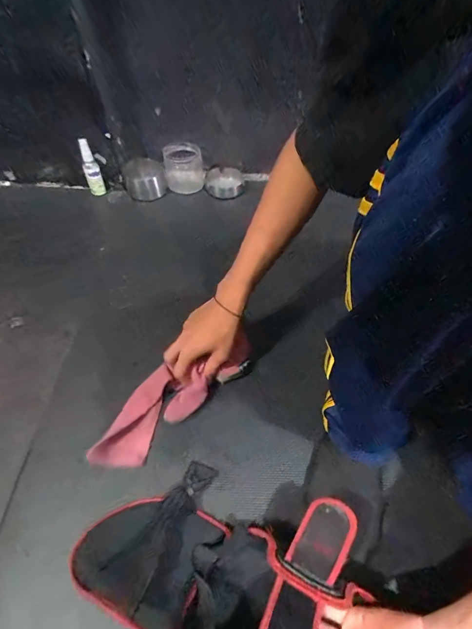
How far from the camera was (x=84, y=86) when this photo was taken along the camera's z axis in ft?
2.153

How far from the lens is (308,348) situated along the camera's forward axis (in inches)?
20.18

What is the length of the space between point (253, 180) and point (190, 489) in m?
0.796

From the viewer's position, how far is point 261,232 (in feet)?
1.413

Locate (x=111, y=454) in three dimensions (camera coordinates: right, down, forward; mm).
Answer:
(-171, 198, 426)

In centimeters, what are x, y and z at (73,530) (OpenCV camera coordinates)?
(-20.4, 27.5, 37.6)

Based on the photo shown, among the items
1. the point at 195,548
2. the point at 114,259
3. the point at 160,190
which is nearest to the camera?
the point at 195,548

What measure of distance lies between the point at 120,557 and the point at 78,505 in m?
0.100

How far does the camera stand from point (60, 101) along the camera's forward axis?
66.1cm

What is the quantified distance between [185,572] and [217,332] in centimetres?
29.2

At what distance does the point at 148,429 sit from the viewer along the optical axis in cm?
45.8

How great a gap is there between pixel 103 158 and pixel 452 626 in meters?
1.011

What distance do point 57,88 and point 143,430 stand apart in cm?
60.6

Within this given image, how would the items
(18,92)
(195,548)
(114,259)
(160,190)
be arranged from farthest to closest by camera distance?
(160,190), (114,259), (18,92), (195,548)

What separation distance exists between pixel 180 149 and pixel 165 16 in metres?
0.259

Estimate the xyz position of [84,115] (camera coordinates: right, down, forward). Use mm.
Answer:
(-302, -387, 726)

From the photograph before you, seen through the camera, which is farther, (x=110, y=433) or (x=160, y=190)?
(x=160, y=190)

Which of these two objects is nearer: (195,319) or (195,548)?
(195,548)

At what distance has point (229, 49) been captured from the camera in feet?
2.198

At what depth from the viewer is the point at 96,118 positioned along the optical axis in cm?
74.6

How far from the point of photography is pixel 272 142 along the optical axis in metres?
0.917

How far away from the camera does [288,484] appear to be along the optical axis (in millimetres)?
409
